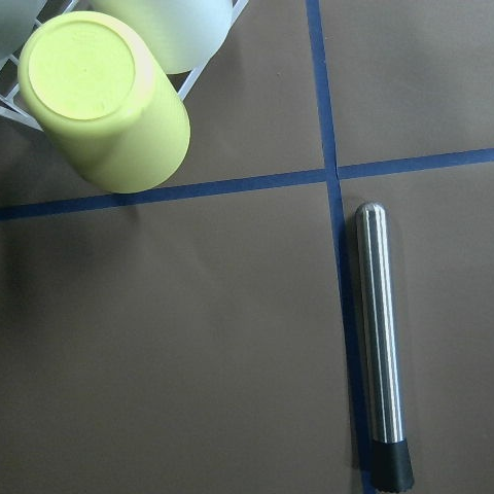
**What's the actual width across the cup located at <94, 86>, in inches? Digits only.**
2.3

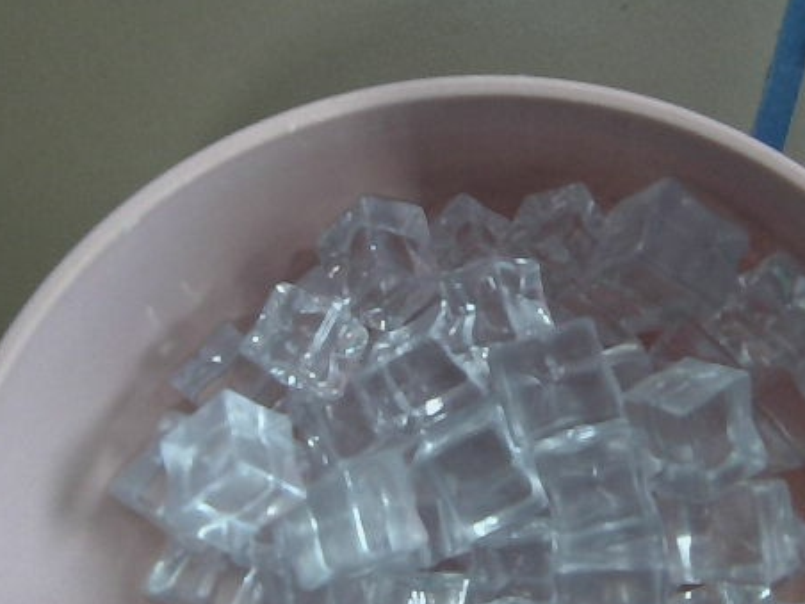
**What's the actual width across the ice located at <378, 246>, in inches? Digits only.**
0.9

